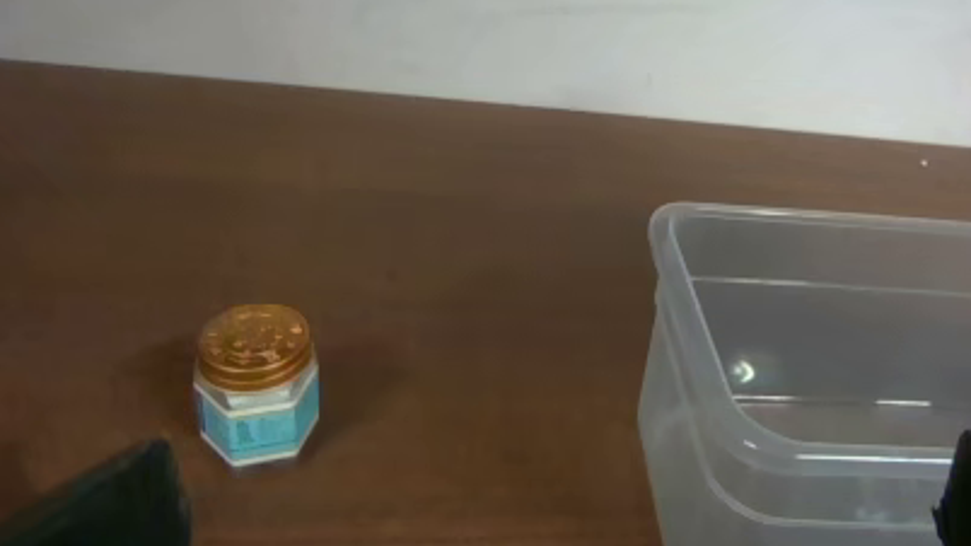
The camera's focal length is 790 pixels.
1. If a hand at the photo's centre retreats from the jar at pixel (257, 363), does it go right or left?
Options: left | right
right
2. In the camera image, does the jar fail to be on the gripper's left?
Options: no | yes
no
